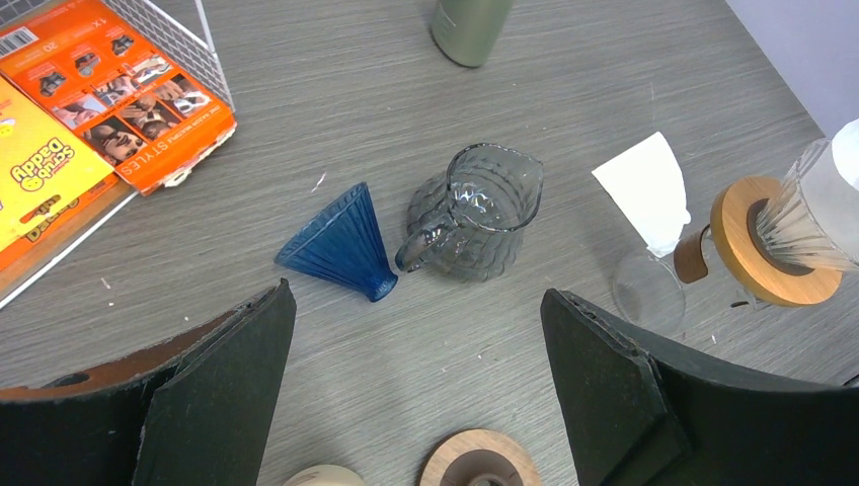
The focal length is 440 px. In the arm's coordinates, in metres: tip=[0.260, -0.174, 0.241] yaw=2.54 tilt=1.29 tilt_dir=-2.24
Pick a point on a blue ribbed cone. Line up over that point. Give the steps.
Blue ribbed cone: pixel (335, 250)
Where the gripper would land: (363, 378)
Error right in the picture ≈ -0.030 m
Error up in the picture ≈ 0.086 m
Picture right, in the arm's axes = (cos(yaw), sin(yaw)) = (cos(2.54), sin(2.54)) = (-0.824, 0.566)
Picture up, in the arm's axes = (-sin(yaw), cos(yaw)) = (-0.566, -0.824)
Move = error right · picture right + error up · picture up = -0.030 · (-0.824, 0.566) + 0.086 · (-0.566, -0.824) = (-0.024, -0.088) m
New position = tip + move = (0.260, -0.174) + (-0.024, -0.088) = (0.236, -0.262) m
Distance to move = √((-0.024)² + (-0.088)²) = 0.091 m
Lined up already (within 0.02 m)? 0.091 ≥ 0.02, so no
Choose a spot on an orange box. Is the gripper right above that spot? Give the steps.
Orange box: pixel (79, 60)
Where the gripper would land: (363, 378)
Error right in the picture ≈ -0.252 m
Error up in the picture ≈ 0.242 m
Picture right, in the arm's axes = (cos(yaw), sin(yaw)) = (cos(2.54), sin(2.54)) = (-0.824, 0.566)
Picture up, in the arm's axes = (-sin(yaw), cos(yaw)) = (-0.566, -0.824)
Move = error right · picture right + error up · picture up = -0.252 · (-0.824, 0.566) + 0.242 · (-0.566, -0.824) = (0.071, -0.342) m
New position = tip + move = (0.260, -0.174) + (0.071, -0.342) = (0.331, -0.516) m
Distance to move = √(0.071² + (-0.342)²) = 0.349 m
Lined up (within 0.02 m)? 0.349 ≥ 0.02, so no
